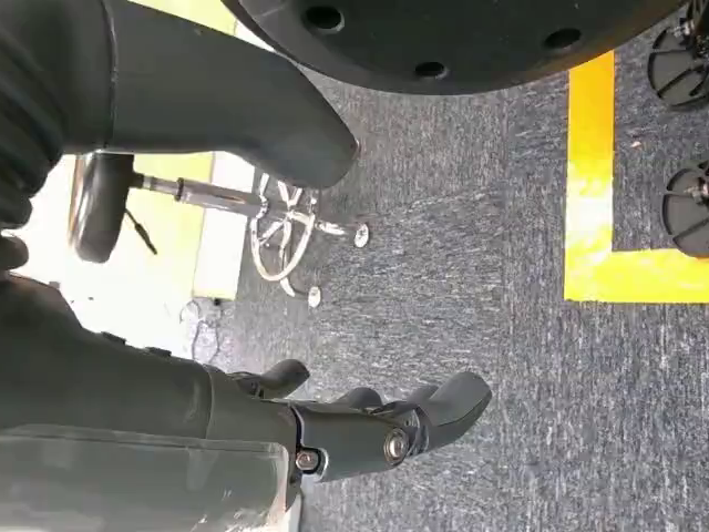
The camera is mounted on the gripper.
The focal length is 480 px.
Could you check if the carpet @ (x=509, y=333) is closer to the camera than 2000 mm?
yes
Find the distance between the spot at (x=456, y=152) and the camera.
825 mm
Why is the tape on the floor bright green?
The tape on the floor is actually yellow, not green.
Now determine: the spot at (x=423, y=501) or the spot at (x=667, y=161), which is farther from the camera?
the spot at (x=423, y=501)
What's the straight distance from the carpet @ (x=509, y=333) over to the spot at (x=667, y=161)?
297 mm
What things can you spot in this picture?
There are dark robot hand and arm parts, a wheeled stool with a foot ring, yellow floor tape, black spoked wheel-like parts and a carpeted floor.
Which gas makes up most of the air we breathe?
Nitrogen
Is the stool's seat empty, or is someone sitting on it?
It's empty
